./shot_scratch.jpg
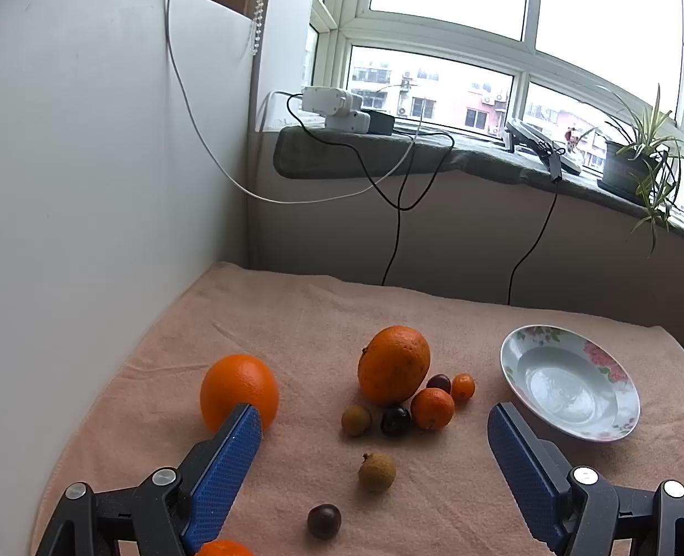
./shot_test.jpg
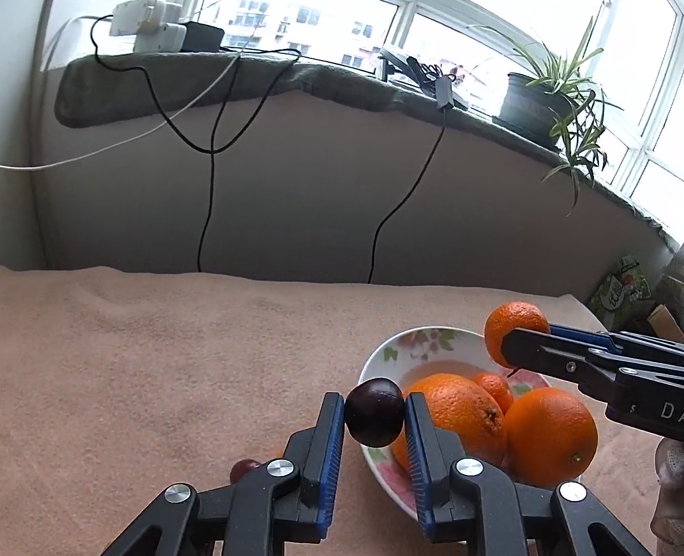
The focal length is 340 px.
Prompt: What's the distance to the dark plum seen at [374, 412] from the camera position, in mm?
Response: 106

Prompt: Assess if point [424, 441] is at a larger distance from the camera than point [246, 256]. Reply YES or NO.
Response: NO.

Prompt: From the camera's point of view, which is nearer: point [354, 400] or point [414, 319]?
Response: point [354, 400]

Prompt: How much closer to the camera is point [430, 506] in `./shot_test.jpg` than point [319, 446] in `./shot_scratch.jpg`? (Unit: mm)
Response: 182

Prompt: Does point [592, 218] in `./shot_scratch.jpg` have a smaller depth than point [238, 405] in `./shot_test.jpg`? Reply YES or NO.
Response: NO.

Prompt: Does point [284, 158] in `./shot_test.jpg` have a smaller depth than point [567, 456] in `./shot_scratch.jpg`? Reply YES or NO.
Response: NO.

